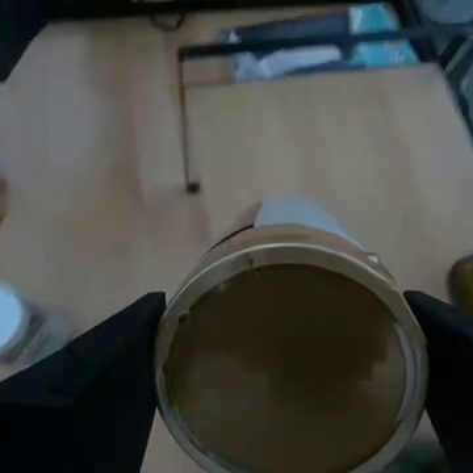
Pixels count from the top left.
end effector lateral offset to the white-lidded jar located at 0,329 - Left: 16 centimetres.
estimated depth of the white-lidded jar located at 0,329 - 26 centimetres.
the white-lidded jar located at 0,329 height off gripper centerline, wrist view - Down: 9 centimetres.
